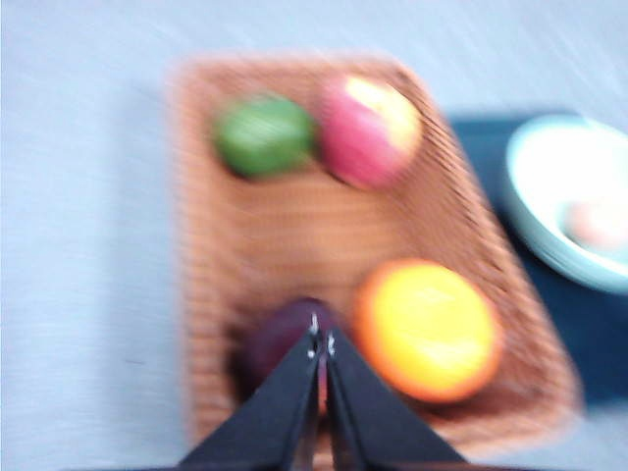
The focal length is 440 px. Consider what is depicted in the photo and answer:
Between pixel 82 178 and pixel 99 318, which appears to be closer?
pixel 99 318

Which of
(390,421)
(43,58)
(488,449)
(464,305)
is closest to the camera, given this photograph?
(390,421)

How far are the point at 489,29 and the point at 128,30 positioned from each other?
16.44 inches

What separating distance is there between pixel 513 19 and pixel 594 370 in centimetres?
45.8

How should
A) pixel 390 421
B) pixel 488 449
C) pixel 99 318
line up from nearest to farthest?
pixel 390 421, pixel 488 449, pixel 99 318

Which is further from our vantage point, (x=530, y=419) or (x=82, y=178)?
(x=82, y=178)

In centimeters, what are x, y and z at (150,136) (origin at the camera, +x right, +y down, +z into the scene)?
(-15.2, -8.5, 38.6)

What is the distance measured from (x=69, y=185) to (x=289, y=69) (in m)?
0.195

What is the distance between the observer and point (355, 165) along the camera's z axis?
1.077 feet

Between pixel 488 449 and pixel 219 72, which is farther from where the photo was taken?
pixel 219 72

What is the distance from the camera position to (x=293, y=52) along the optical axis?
0.476 m

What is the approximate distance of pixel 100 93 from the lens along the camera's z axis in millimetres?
408

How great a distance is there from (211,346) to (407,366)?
0.337ft

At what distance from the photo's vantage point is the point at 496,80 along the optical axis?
19.50 inches

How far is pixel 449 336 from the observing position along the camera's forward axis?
0.778 feet

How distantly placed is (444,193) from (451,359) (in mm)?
134

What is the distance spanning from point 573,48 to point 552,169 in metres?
0.271

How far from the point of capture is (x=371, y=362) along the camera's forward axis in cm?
25.0

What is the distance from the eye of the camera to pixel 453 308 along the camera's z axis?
0.805ft

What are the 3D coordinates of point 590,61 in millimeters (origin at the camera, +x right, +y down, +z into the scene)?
(319, -210, 541)

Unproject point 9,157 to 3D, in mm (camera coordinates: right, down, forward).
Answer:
(-252, -61, 355)

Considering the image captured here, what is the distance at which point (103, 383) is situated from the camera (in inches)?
10.60

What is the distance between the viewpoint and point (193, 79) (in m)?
0.338
